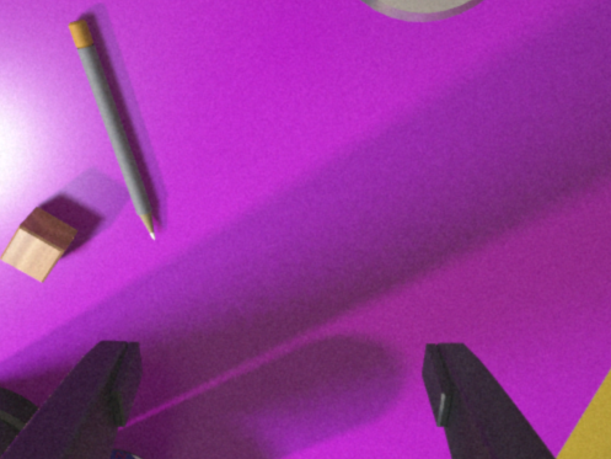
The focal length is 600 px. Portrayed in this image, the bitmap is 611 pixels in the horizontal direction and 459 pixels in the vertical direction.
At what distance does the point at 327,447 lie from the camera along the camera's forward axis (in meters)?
0.407

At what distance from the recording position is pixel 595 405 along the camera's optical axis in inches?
50.20

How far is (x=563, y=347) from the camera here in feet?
1.217

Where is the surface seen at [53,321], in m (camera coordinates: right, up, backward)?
(-0.150, -0.055, -0.356)

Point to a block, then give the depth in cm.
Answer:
(38, 244), 30.5 cm

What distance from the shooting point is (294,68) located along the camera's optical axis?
292 mm

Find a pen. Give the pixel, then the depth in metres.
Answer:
[112,121], 0.294 metres

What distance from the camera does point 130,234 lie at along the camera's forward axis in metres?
0.331

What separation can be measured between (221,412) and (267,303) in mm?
92

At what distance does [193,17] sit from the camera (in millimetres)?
281

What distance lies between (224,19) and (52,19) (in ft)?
0.260

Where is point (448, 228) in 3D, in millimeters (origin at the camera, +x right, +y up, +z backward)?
(79, 1, -332)

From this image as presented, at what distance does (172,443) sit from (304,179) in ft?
0.693

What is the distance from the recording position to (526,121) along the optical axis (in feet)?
1.002

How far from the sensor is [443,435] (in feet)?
1.323

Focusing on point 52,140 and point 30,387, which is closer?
point 52,140

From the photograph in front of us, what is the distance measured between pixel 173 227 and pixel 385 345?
14.7 cm
